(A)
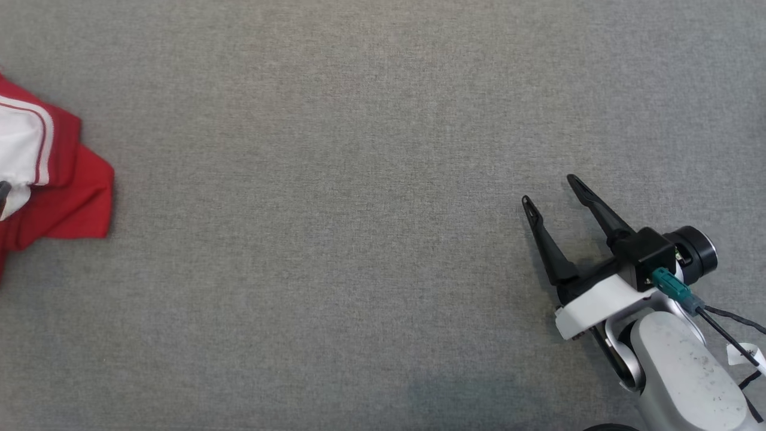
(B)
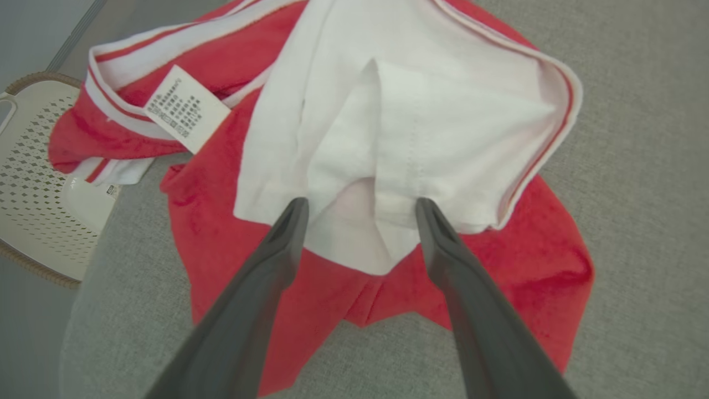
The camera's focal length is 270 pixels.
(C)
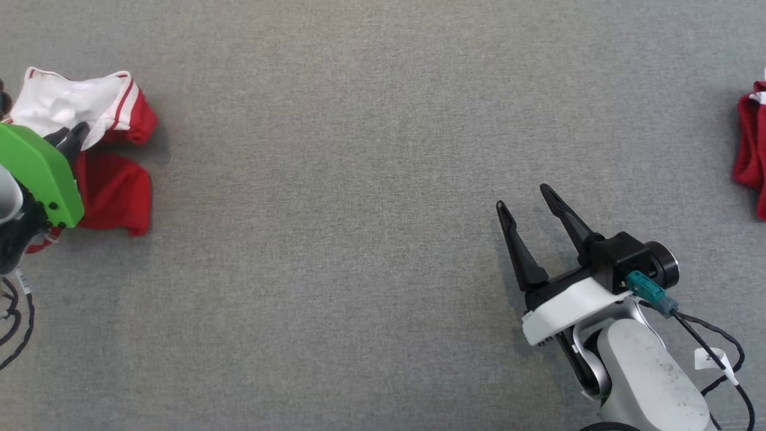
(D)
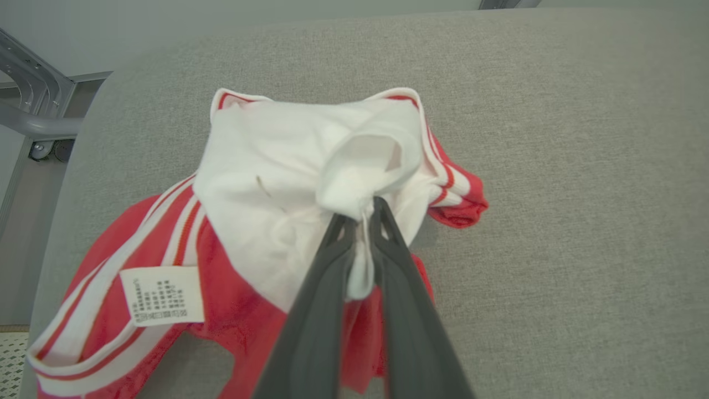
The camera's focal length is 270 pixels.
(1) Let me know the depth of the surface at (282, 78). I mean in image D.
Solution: The depth of the surface at (282, 78) is 9.2 inches.
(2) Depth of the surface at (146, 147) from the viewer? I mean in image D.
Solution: The z-distance from the camera to the surface at (146, 147) is 8.6 inches.
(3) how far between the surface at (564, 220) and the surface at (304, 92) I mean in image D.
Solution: The surface at (564, 220) and the surface at (304, 92) are 8.5 inches apart.
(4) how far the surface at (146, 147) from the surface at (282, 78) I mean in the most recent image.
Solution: The Euclidean distance from the surface at (146, 147) to the surface at (282, 78) measures 5.0 inches.
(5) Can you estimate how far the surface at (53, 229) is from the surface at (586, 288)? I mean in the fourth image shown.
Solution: Straight-line distance, the surface at (586, 288) to the surface at (53, 229): 15.7 inches.
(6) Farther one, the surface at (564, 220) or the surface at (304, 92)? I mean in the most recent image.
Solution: Given the surface at (564, 220) and the surface at (304, 92), the farther one from the lens is the surface at (304, 92).
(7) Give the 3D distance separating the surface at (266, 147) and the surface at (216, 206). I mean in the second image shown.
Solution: In the real scene, the surface at (266, 147) and the surface at (216, 206) are separated by 1.6 inches, point to point.
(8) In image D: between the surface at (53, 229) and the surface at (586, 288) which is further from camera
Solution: For the surface at (53, 229) versus the surface at (586, 288), the deeper object is the surface at (53, 229).
